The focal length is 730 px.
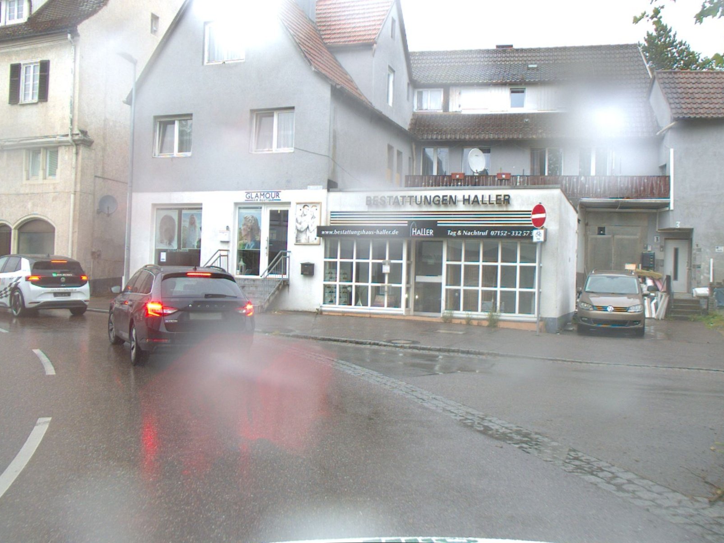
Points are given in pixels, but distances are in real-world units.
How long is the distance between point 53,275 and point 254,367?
9.85 meters

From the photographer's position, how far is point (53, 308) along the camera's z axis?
737 inches

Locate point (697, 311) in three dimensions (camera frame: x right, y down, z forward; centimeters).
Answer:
(1203, 135, 2584)

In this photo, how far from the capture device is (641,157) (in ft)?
96.8

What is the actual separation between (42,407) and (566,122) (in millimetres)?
26467

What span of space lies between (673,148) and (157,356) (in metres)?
24.3

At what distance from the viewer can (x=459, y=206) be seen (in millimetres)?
21092

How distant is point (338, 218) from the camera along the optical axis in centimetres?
2288

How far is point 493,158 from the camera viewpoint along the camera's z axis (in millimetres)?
30888

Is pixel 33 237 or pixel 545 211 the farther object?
pixel 33 237

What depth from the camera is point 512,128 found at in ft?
101

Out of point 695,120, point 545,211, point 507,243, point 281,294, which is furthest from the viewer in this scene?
point 695,120

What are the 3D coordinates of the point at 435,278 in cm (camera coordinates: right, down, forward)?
(217, 21, 2153)

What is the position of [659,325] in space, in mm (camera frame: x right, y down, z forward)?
(9504, 1639, 23103)

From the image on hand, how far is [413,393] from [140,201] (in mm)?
18498

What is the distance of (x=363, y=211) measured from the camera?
885 inches

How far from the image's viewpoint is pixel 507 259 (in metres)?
20.8

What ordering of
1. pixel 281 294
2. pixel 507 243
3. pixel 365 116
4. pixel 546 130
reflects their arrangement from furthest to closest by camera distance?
1. pixel 546 130
2. pixel 365 116
3. pixel 281 294
4. pixel 507 243

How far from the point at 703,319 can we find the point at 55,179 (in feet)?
79.1

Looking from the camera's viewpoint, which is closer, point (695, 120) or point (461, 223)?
point (461, 223)

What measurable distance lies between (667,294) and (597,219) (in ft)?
13.7

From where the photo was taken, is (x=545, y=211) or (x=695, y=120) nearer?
(x=545, y=211)

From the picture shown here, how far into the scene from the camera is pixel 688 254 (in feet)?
96.2
